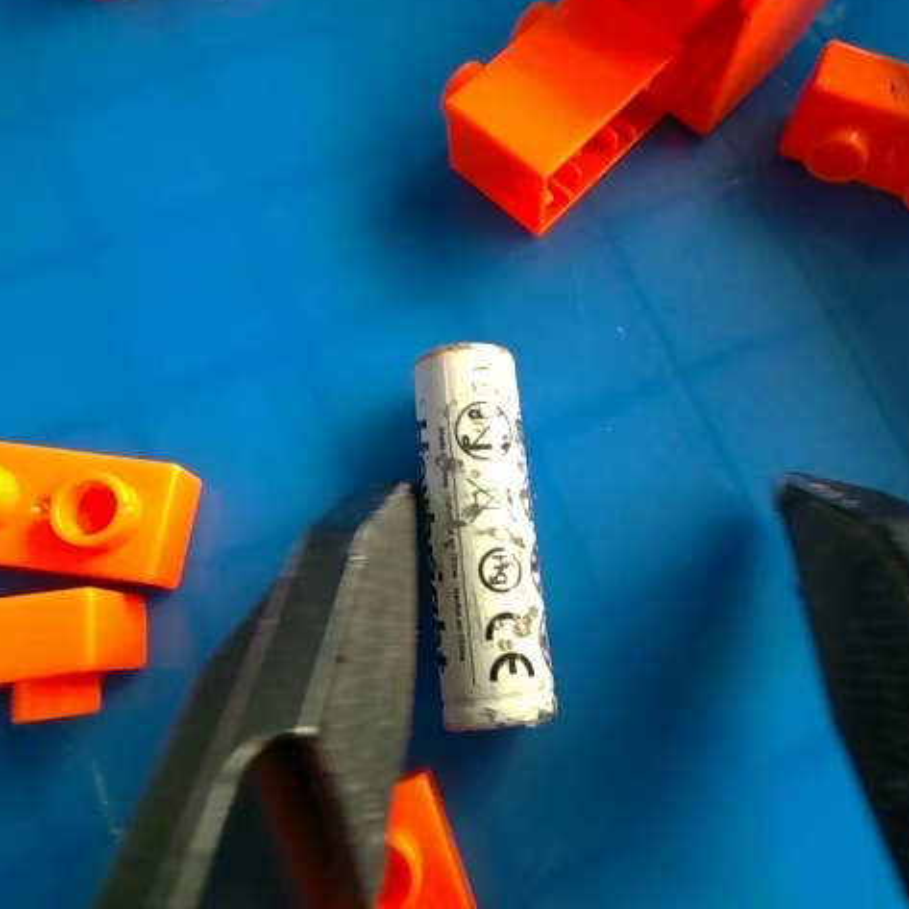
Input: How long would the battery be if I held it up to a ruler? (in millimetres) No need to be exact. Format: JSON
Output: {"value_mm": 49}
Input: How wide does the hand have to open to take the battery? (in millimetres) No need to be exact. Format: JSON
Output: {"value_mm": 14}
